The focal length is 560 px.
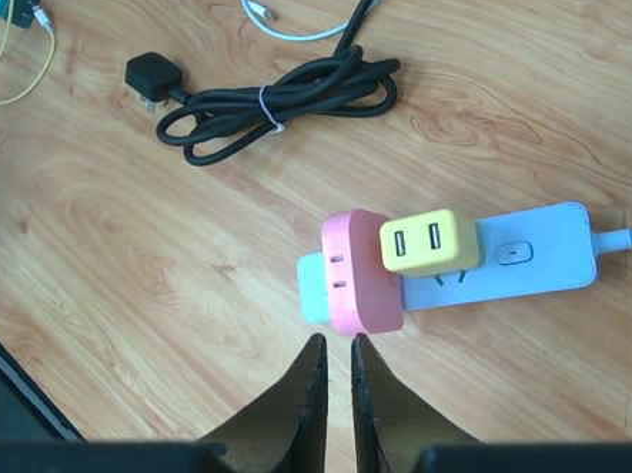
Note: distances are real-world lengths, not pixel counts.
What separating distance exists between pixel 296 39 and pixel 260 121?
7.0 cm

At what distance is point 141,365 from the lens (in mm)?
453

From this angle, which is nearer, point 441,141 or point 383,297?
point 383,297

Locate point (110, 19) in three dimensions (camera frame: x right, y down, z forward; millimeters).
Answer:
(-185, -196, 522)

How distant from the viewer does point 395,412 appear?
3.52 inches

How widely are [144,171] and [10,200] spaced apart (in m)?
0.193

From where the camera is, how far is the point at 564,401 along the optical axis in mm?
286

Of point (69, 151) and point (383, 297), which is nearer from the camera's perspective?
point (383, 297)

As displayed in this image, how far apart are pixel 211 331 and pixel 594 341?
0.265 meters

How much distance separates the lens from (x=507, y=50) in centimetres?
32.6

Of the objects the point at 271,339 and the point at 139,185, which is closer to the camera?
the point at 271,339

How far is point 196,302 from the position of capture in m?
0.430

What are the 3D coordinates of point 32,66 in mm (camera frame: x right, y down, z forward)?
(-285, -170, 580)

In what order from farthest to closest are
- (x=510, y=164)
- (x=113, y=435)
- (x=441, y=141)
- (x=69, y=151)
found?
(x=69, y=151) > (x=113, y=435) > (x=441, y=141) > (x=510, y=164)

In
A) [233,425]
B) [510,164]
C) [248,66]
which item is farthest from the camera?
[248,66]

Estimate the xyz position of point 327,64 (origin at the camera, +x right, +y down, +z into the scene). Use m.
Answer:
(0.008, -0.107, 0.354)

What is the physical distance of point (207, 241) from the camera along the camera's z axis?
0.431 metres

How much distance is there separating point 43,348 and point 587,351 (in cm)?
46.8

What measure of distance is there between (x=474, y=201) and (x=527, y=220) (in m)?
0.048

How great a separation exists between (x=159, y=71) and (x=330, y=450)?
31.1cm

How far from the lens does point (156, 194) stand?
1.528ft

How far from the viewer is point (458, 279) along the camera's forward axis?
296 mm

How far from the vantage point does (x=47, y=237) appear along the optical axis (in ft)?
1.758
